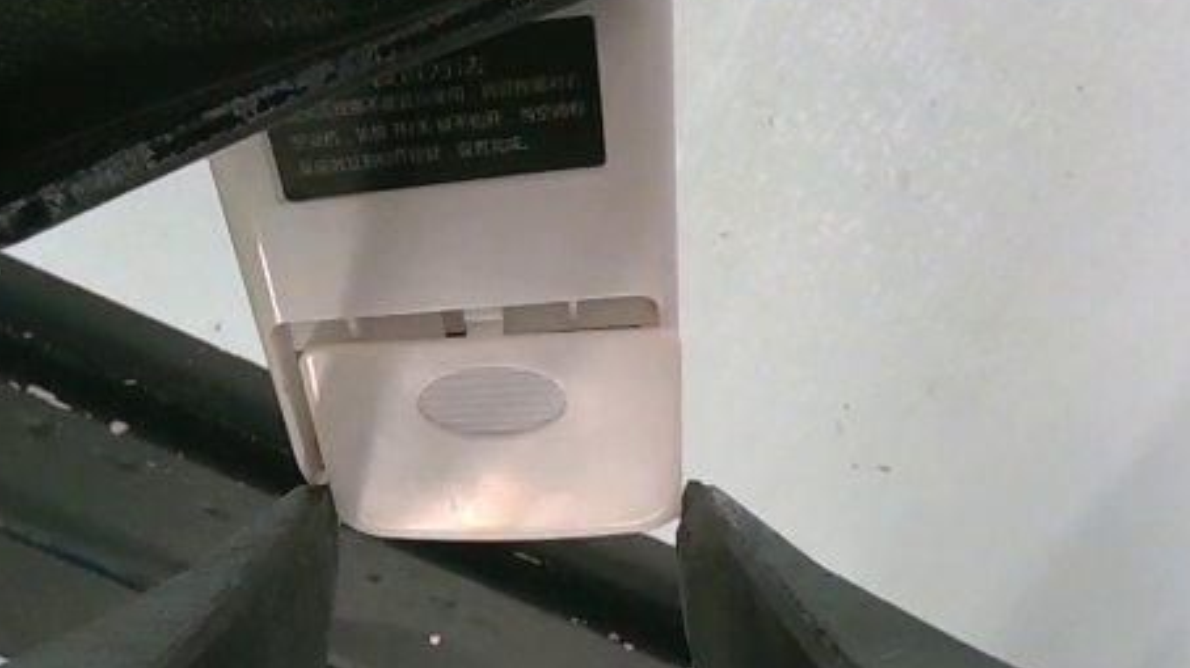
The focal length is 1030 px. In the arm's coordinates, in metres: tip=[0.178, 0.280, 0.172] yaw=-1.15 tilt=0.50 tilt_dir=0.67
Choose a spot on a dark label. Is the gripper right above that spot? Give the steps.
Dark label: pixel (507, 106)
Spot straight below the gripper: (506, 501)
Offset right in the image ~ 0.004 m
Offset up in the image ~ 0.058 m
Image right, in the arm's axes = (cos(yaw), sin(yaw)) = (cos(-1.15), sin(-1.15)) = (0.408, -0.913)
Image up, in the arm's axes = (-sin(yaw), cos(yaw)) = (0.913, 0.408)
Move = offset right * image right + offset up * image up = 0.004 * (0.408, -0.913) + 0.058 * (0.913, 0.408) = (0.055, 0.020) m
Target = tip + move = (0.178, 0.280) + (0.055, 0.020) = (0.233, 0.300) m
Length of the move = sqrt(0.055**2 + 0.020**2) = 0.059 m
Lined up (within 0.02 m)? 0.059 >= 0.02, so no
